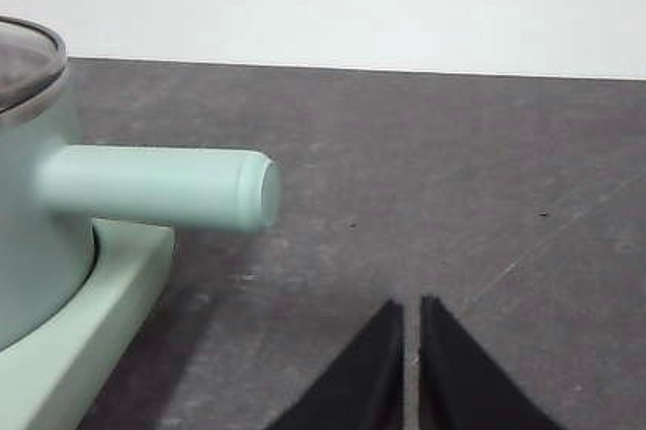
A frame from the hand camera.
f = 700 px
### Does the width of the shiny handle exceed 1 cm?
Yes.

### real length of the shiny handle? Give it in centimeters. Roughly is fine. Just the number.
9

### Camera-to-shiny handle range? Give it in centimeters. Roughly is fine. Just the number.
25

